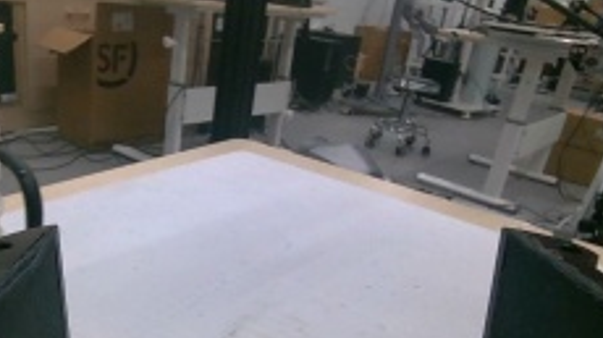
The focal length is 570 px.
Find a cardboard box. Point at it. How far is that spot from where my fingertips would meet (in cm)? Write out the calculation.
Where the fingertips would meet: at (278, 284), depth ≈ 11.2 cm
Cardboard box: at (116, 58), depth ≈ 250.5 cm
Ahead = object depth − fingertip depth = 250.5 − 11.2 = 239.3 cm
Right of the fingertips ≈ -48.5 cm
Down from the fingertips ≈ -85.4 cm
Total distance = √(ahead² + right² + down²) = √(239.3² + (-48.5)² + (-85.4)²) = 258.7 cm
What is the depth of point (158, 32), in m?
2.595
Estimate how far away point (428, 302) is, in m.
0.431
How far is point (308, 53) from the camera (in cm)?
401.9
